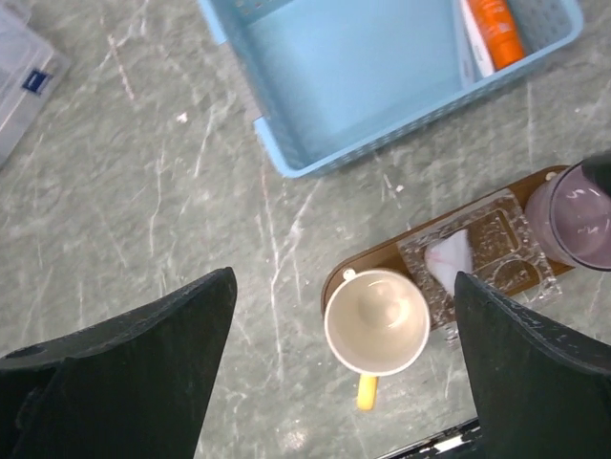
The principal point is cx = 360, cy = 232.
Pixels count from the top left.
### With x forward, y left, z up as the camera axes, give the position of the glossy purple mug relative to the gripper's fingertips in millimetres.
243, -222, 15

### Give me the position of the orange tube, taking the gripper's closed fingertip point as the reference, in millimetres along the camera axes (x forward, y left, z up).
260, -146, 196

